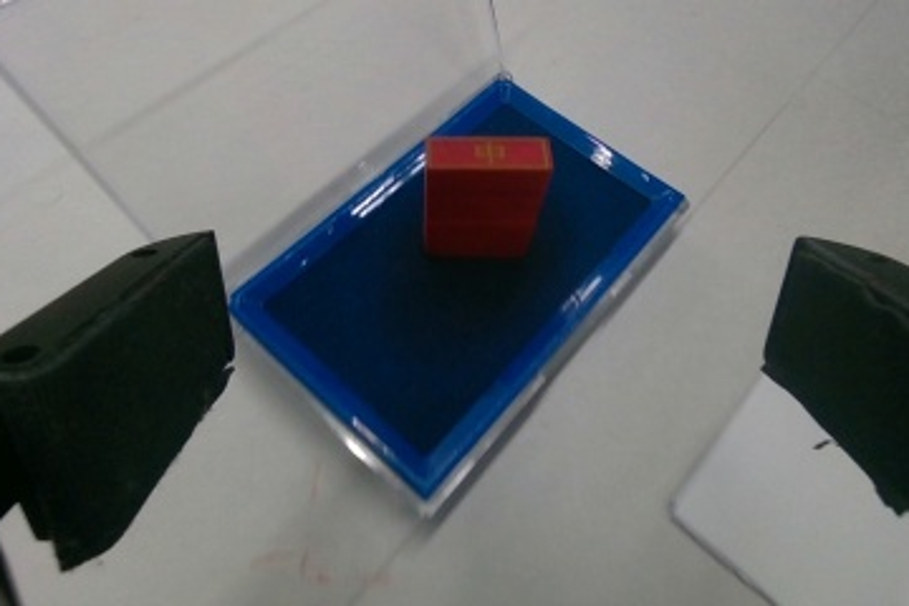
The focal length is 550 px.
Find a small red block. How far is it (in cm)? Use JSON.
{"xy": [488, 193], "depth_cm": 14.4}
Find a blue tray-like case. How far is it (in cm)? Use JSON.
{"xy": [382, 380], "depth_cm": 15.4}
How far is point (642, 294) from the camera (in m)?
0.188
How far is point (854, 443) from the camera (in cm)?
7.5
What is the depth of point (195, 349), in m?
0.079
